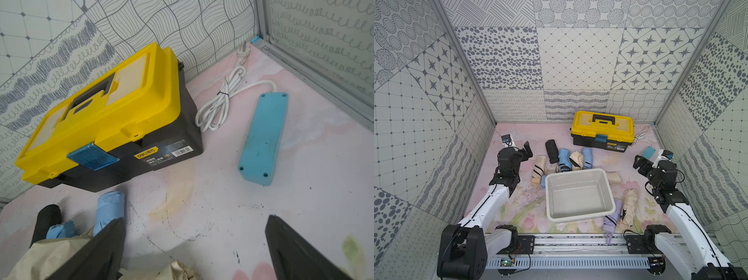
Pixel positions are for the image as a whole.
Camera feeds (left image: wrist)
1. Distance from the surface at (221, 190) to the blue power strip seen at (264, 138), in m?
0.113 metres.
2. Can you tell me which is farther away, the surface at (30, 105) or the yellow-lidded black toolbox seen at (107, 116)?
The surface at (30, 105).
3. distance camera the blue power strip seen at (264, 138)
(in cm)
25.3 centimetres.
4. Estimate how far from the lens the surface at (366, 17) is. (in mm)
224 millimetres.
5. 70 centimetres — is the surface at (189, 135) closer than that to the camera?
Yes.
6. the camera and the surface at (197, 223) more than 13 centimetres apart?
Yes.
